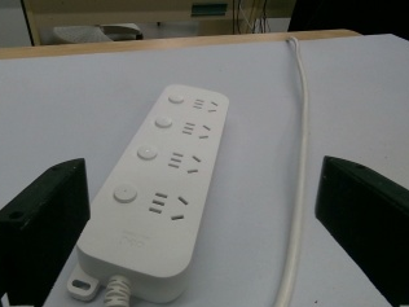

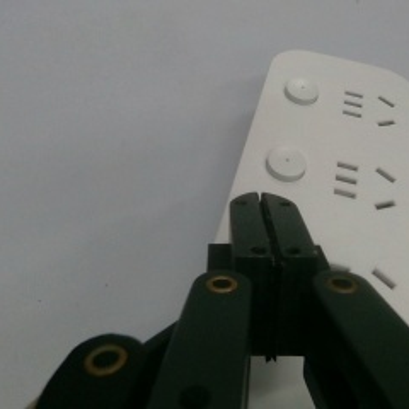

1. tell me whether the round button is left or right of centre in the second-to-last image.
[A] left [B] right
A
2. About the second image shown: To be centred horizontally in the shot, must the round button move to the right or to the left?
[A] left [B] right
A
